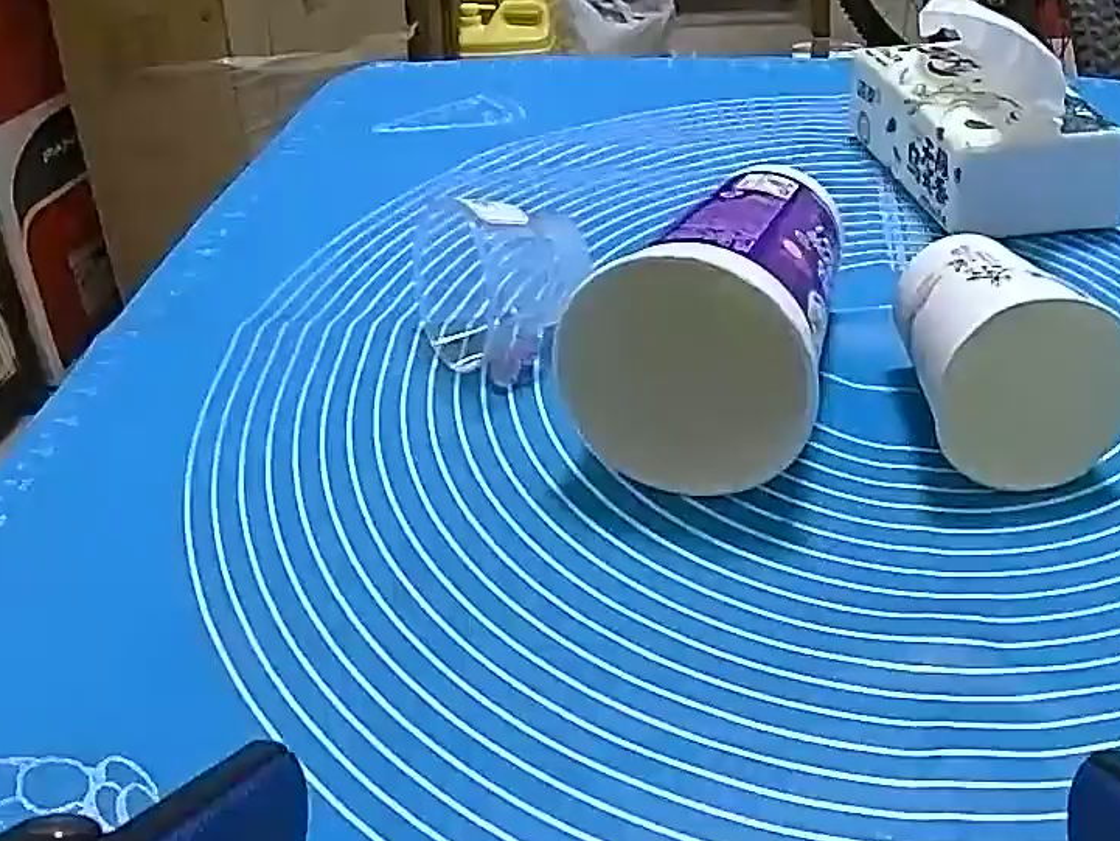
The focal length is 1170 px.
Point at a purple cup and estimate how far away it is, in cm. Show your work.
Position in the image: (710, 328)
Edge pixels: (564, 309), (824, 344)
Apparent size = √((824 − 564)² + (344 − 309)²) = 262 px
Physical size ≈ 7.9 cm
Depth = focal length × physical size / apparent size = 1170 × 7.9 / 262 = 35.3 cm
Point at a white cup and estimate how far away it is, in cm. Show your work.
Position in the image: (1013, 359)
Edge pixels: (949, 464), (1057, 281)
Apparent size = √((1057 − 949)² + (464 − 281)²) = 212 px
Physical size ≈ 6.7 cm
Depth = focal length × physical size / apparent size = 1170 × 6.7 / 212 = 37.0 cm
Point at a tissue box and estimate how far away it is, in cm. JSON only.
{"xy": [998, 150], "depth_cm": 47.9}
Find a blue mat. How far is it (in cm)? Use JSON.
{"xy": [695, 709], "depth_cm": 30.3}
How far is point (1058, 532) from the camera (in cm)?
35.5
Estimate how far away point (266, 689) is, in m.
0.31
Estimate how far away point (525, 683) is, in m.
0.31
